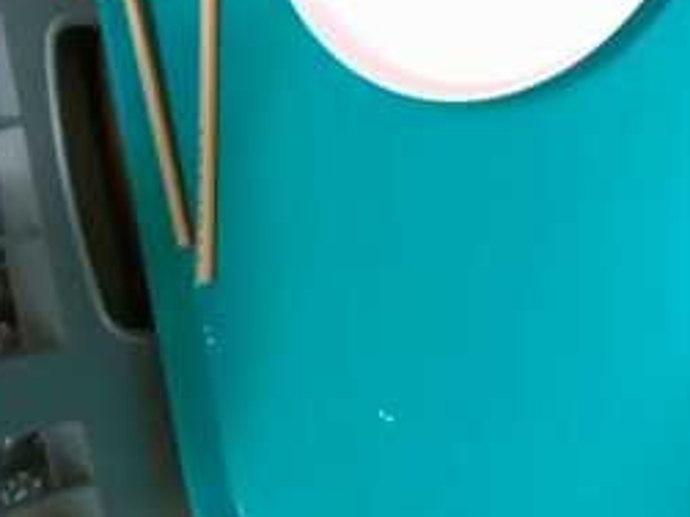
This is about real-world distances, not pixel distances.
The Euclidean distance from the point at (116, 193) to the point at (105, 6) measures 0.088 m.
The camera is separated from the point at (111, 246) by 0.465 m.
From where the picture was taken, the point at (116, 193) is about 0.473 m away.
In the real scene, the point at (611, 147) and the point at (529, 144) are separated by 0.034 m, point to point.
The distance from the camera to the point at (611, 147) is 0.330 m.
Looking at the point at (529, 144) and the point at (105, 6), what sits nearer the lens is the point at (529, 144).
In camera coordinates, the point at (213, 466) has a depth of 0.456 m.
